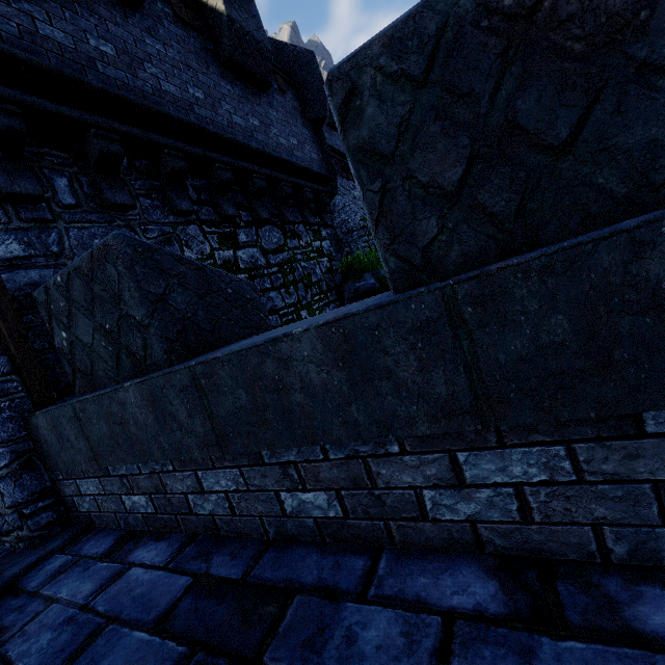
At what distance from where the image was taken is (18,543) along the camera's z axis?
9.02ft

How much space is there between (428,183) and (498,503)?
1242mm

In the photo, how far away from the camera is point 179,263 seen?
2557mm

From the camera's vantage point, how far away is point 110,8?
174 inches

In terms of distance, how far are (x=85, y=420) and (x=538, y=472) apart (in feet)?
9.09

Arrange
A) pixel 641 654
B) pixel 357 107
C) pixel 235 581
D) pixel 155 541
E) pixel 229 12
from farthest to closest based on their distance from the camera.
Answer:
1. pixel 229 12
2. pixel 155 541
3. pixel 235 581
4. pixel 357 107
5. pixel 641 654

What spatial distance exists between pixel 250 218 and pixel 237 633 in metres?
6.49

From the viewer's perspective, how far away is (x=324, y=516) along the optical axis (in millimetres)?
1612

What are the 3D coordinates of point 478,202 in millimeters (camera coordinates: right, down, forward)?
(551, -492, 1255)

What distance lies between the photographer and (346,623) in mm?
1198

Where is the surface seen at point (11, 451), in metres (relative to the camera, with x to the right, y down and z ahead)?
(-2.66, 0.99, 2.76)

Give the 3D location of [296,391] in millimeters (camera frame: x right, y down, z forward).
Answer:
(-161, 263, 1491)

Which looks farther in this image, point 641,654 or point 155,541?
point 155,541

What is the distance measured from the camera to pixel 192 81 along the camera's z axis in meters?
5.45

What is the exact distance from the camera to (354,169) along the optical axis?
1.44m

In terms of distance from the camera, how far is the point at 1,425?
2.75 m

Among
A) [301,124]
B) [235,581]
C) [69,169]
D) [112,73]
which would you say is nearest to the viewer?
[235,581]

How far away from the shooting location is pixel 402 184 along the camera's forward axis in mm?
1355

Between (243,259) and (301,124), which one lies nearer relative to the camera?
(243,259)

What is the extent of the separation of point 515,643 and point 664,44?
5.88ft

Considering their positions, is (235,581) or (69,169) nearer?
(235,581)

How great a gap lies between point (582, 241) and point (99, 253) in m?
2.71

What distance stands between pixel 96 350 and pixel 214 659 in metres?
2.24
